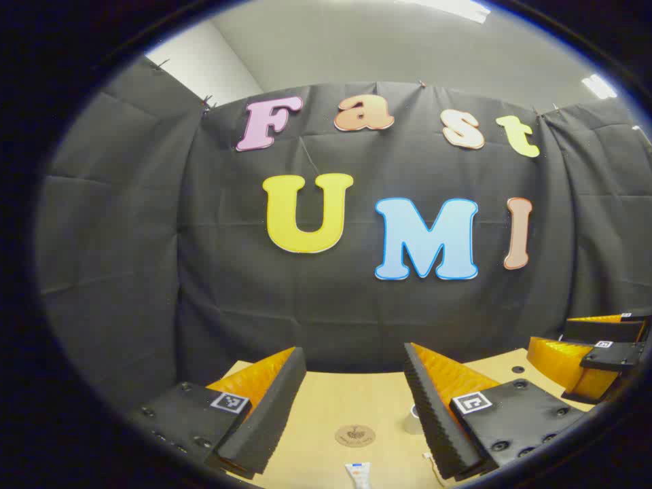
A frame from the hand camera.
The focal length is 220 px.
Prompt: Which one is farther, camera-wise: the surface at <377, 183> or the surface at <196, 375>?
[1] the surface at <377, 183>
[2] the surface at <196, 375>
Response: 2

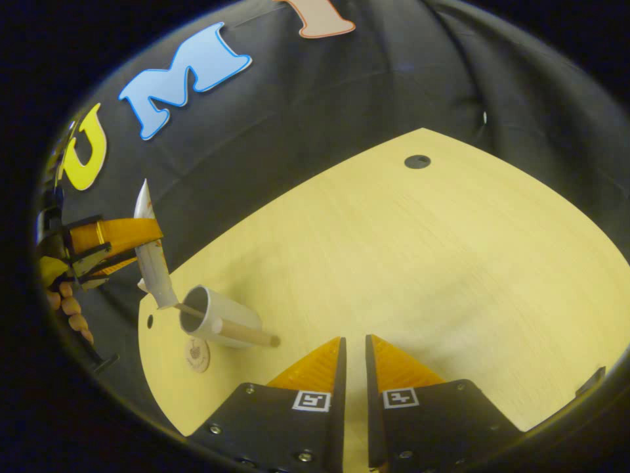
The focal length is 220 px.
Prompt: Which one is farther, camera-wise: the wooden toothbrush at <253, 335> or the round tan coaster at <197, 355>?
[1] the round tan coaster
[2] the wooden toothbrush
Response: 1

